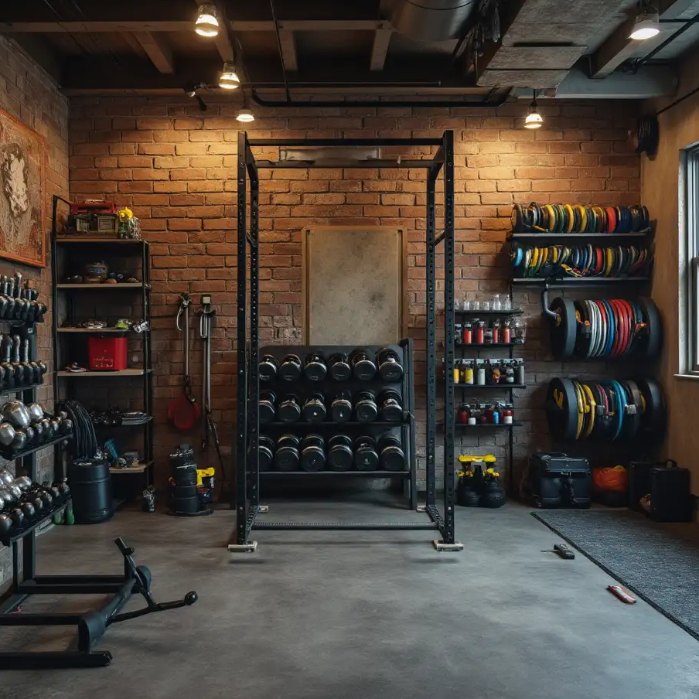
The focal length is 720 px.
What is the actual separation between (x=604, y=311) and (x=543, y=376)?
0.83m

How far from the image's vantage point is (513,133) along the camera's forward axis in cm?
651

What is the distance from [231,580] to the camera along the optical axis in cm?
413

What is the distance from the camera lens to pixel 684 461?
5.68 m

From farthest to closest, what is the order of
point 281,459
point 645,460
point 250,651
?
1. point 645,460
2. point 281,459
3. point 250,651

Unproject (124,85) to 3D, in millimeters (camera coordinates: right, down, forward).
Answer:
(-1891, -2222, 6005)

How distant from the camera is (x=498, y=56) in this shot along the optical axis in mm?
4867

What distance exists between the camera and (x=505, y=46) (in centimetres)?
470

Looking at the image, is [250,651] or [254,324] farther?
[254,324]

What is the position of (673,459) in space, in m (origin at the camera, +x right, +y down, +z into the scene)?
(2.64, 0.90, 5.88)

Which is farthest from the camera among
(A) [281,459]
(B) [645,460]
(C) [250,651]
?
(B) [645,460]

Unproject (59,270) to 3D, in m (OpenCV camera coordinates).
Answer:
(-2.45, -0.67, 5.98)

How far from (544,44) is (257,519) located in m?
3.89

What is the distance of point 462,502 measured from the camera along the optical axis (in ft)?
20.1

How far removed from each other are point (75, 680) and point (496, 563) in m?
2.58

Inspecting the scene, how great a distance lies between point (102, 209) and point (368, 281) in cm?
235

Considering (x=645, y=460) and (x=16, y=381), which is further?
(x=645, y=460)

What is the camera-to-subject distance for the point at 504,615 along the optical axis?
359 cm

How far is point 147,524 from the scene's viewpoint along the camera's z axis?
17.9 feet

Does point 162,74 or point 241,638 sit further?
point 162,74

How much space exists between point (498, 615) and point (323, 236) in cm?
380

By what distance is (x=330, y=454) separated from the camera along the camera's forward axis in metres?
5.19

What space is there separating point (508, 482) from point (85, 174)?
4702 millimetres
